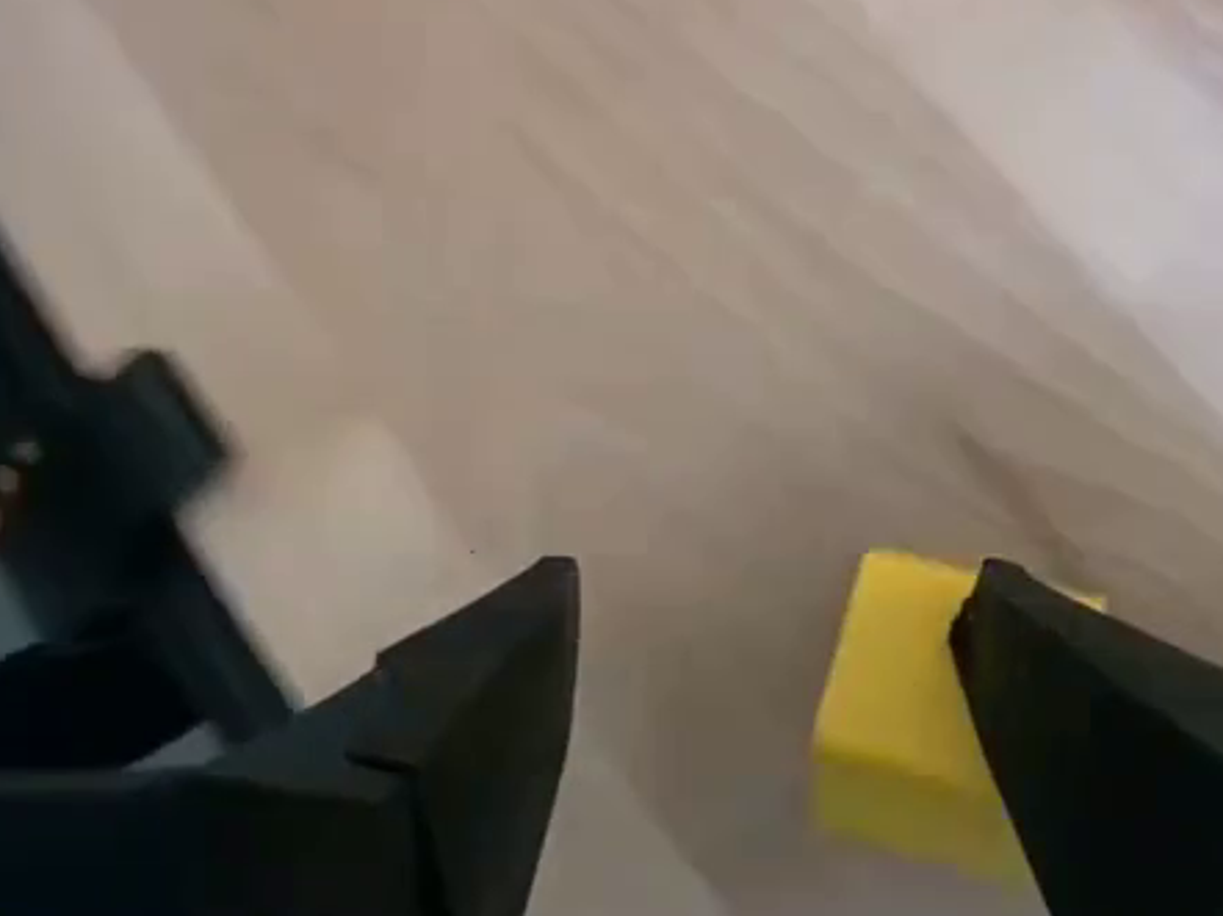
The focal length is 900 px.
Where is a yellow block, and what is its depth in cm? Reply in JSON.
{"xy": [903, 781], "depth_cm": 10.3}
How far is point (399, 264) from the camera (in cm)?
13.8
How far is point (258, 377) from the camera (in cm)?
14.7
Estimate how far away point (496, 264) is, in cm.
13.3
